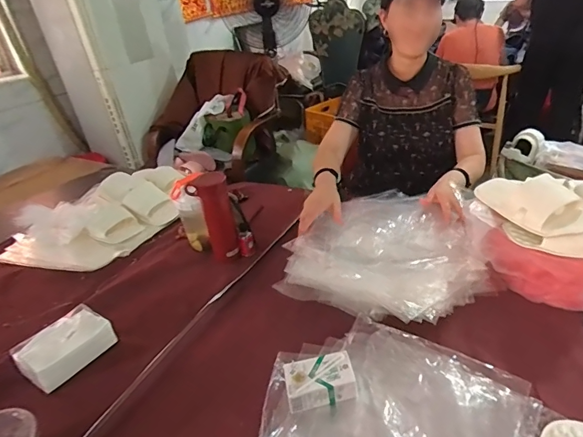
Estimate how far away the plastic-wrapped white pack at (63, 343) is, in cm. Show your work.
Edges: (25, 376), (103, 317)
Physical span ~ 17.8 cm
Span in the image = sqrt((103 - 25)**2 + (376 - 317)**2) = 98 px
Focal length ~ 400 px
Depth = focal length * physical span / span in the image = 400 * 17.8 / 98 = 72.7 cm
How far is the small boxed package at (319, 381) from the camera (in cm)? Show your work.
Edges: (285, 388), (354, 374)
Physical span ~ 11.5 cm
Span in the image = sqrt((354 - 285)**2 + (388 - 374)**2) = 70 px
Depth = focal length * physical span / span in the image = 400 * 11.5 / 70 = 65.7 cm
